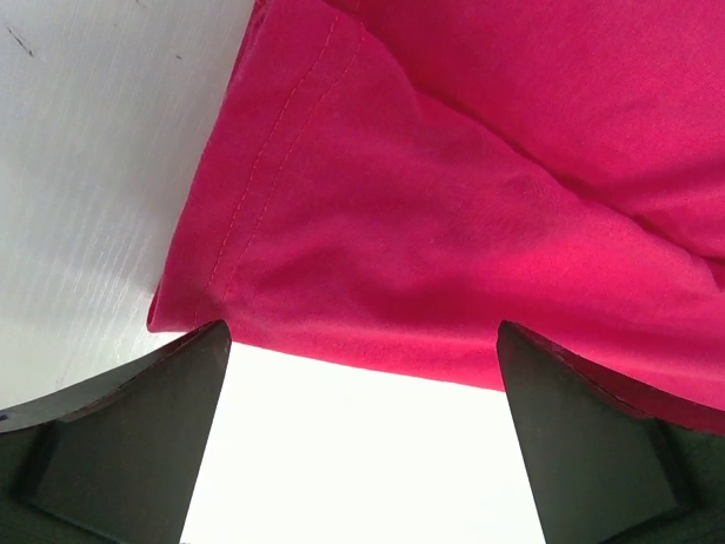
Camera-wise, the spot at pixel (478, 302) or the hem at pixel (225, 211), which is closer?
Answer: hem at pixel (225, 211)
